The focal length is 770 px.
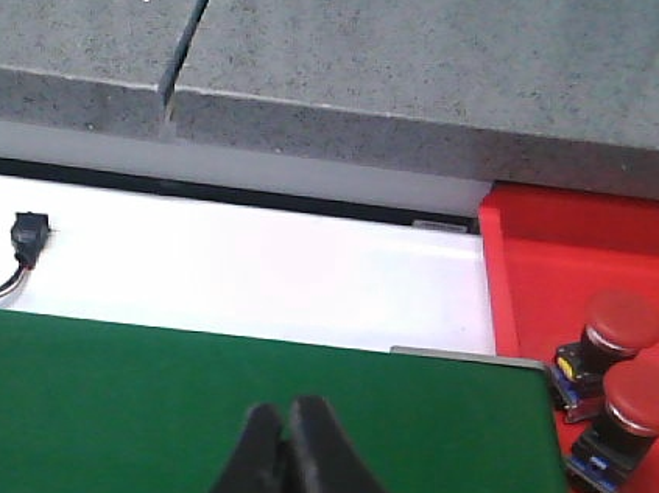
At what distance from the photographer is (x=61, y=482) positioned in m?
0.307

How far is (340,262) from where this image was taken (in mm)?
516

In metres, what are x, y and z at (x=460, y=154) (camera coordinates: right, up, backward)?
(0.083, 0.058, -0.496)

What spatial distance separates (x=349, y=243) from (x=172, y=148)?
13.9cm

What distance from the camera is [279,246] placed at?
1.708 feet

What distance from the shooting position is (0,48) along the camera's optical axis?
48.0cm

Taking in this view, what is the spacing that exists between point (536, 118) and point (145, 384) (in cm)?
29.7

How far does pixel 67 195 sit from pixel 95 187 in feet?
0.068

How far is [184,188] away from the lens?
54.9 cm

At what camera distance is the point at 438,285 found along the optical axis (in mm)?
511

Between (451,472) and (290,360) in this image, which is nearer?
(451,472)

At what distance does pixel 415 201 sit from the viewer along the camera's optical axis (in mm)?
549

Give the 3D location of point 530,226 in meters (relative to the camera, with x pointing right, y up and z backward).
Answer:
(0.138, 0.014, -0.542)

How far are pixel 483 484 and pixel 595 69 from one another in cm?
33.3

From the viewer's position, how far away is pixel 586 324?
0.406 m

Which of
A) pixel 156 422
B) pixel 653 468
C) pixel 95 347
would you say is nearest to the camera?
pixel 156 422

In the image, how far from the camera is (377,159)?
19.76 inches

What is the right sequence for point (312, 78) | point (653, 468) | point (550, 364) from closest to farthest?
point (653, 468) → point (550, 364) → point (312, 78)

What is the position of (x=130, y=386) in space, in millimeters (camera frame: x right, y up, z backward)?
(-90, -63, -342)

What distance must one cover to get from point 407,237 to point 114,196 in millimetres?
209

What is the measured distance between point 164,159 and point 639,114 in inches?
12.43

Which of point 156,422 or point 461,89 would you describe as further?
point 461,89

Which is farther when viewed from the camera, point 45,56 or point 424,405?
point 45,56
